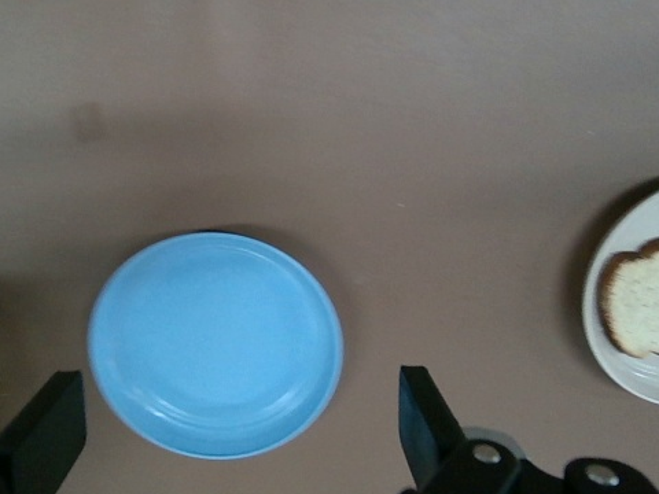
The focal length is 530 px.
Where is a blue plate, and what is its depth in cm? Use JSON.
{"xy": [214, 335], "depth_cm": 43.7}
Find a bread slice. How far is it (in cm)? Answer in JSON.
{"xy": [656, 287], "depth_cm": 41.6}
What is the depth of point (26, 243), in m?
0.426
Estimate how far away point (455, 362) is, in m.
0.450
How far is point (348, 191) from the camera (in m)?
0.418
